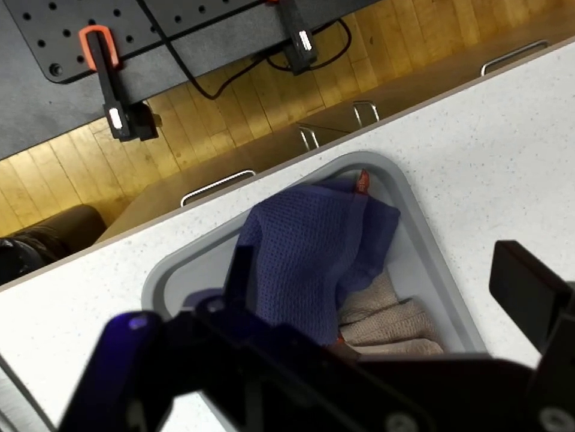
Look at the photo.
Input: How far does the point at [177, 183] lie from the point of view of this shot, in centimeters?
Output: Roughly 103.0 centimeters from the viewpoint.
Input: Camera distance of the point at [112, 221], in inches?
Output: That's 50.5 inches.
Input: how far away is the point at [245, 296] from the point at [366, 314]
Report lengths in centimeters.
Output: Roughly 38.0 centimeters.
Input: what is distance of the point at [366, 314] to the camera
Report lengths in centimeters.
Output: Its depth is about 47.7 centimeters.
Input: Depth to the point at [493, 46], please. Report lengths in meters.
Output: 1.066 meters, roughly.
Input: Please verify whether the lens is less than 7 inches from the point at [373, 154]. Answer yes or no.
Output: No
